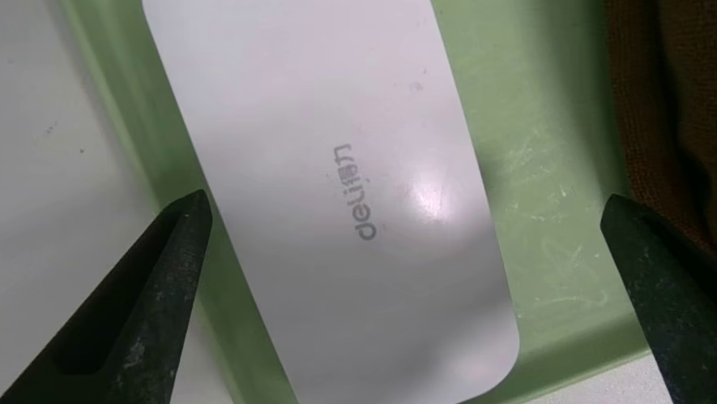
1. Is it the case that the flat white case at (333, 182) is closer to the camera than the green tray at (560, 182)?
yes
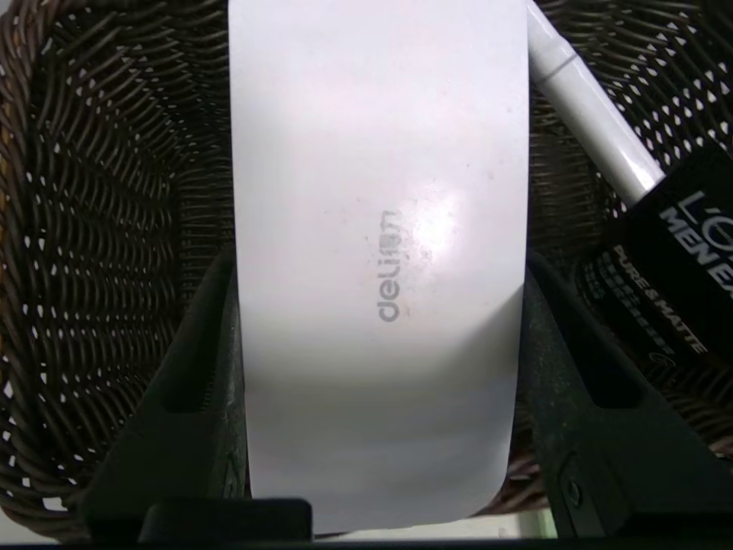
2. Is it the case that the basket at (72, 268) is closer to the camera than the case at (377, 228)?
no
